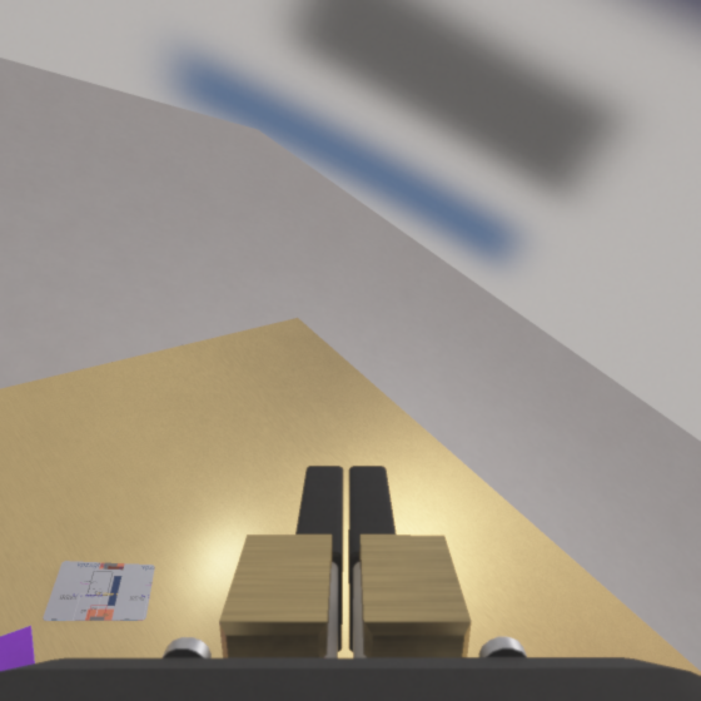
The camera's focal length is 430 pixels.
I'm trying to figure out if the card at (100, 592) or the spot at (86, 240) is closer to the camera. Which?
The card at (100, 592)
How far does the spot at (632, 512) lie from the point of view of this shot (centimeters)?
229.2 cm
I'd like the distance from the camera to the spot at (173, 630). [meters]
0.421 m
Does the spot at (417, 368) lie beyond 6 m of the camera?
No
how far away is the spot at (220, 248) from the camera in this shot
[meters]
2.537 m
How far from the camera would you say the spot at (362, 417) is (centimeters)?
81.8 cm
